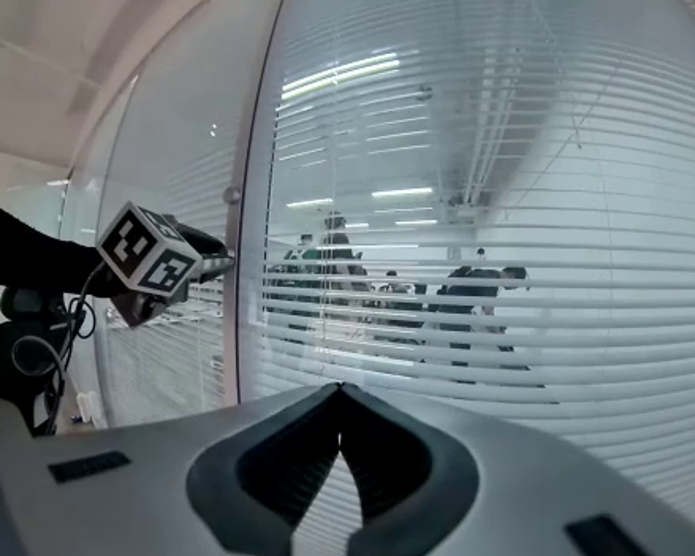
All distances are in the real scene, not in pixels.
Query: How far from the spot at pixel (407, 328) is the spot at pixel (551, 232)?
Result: 8.2 inches
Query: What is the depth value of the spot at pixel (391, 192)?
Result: 11.8 inches
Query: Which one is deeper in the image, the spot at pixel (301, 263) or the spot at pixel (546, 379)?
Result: the spot at pixel (301, 263)
